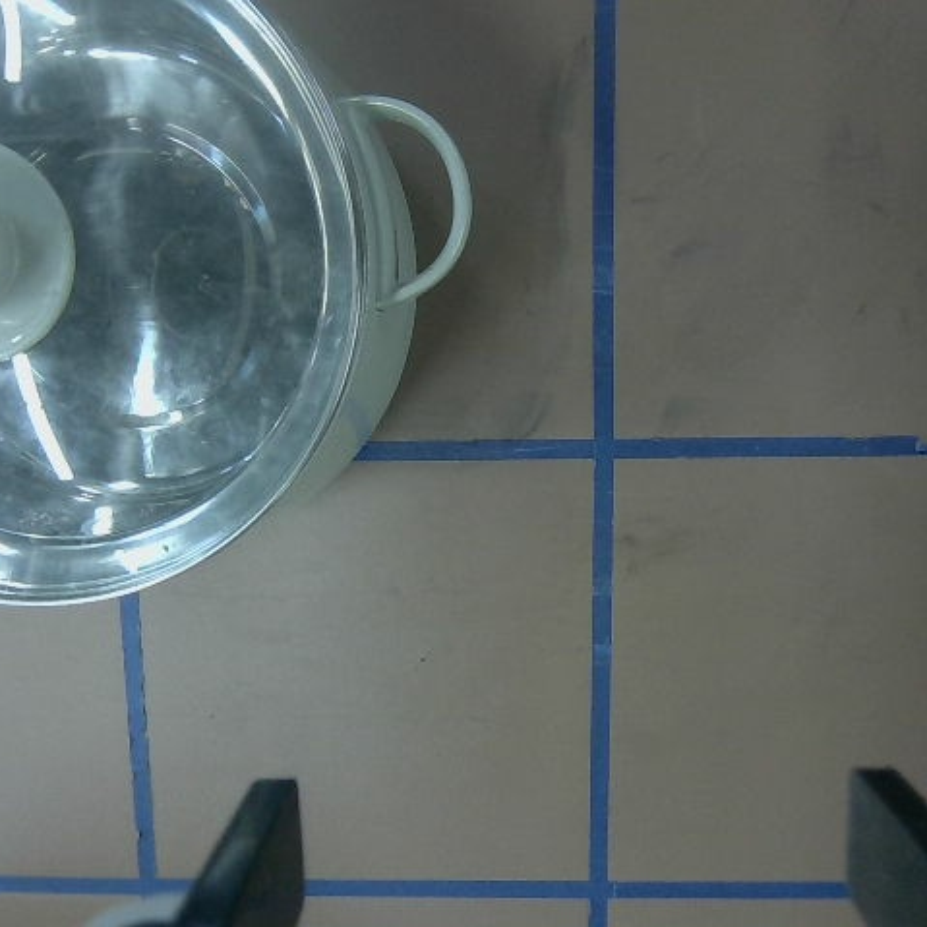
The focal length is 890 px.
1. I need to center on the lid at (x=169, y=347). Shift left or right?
From the hand's current position, the lid at (x=169, y=347) is to the left.
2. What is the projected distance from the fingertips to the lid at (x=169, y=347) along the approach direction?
The gripper's remaining advance to be level with the lid at (x=169, y=347) is 20.8 centimetres.
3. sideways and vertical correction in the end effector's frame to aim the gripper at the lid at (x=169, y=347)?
The alignment correction needed for the lid at (x=169, y=347) in the gripper's frame is 14.5 centimetres to the left and 8.6 centimetres up.
